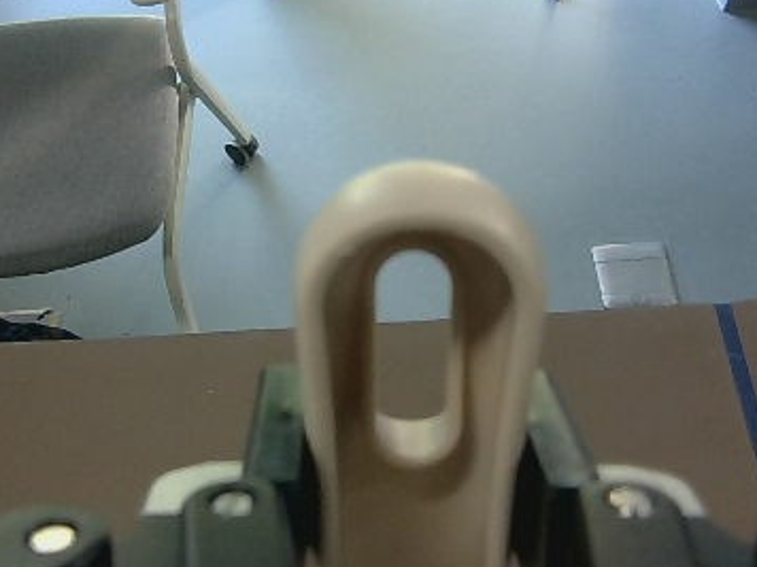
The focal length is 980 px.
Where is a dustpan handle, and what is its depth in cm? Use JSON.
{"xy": [413, 489], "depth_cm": 14.3}
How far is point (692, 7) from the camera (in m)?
1.90
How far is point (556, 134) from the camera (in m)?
1.72
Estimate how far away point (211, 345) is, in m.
0.61
